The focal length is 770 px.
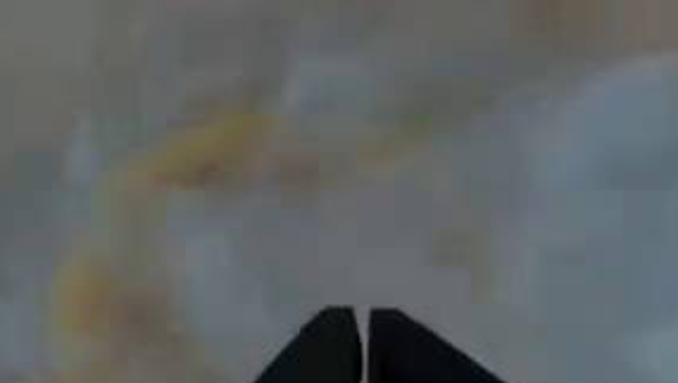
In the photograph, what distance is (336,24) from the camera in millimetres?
232

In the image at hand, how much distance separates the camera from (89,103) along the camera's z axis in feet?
0.745

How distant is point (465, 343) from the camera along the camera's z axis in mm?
242

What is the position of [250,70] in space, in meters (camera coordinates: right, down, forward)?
(-0.027, -0.036, 0.231)

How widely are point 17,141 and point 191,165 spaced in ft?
0.174

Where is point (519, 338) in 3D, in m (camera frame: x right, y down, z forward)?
(0.056, 0.046, 0.243)

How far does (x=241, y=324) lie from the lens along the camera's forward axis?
236 millimetres

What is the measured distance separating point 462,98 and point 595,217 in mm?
55

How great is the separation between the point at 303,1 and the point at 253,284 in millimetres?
87

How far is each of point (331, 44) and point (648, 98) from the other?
0.098 m

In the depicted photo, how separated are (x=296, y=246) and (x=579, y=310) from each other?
0.295 feet

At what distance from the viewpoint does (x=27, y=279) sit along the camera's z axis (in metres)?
0.229

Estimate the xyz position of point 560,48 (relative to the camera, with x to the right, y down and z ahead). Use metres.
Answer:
(0.066, -0.043, 0.238)

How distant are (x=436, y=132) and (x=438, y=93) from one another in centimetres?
1.1

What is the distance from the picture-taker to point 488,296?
0.241m

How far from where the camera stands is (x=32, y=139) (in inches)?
8.91

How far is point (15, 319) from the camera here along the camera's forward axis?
0.230 meters

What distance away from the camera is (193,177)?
0.758 ft
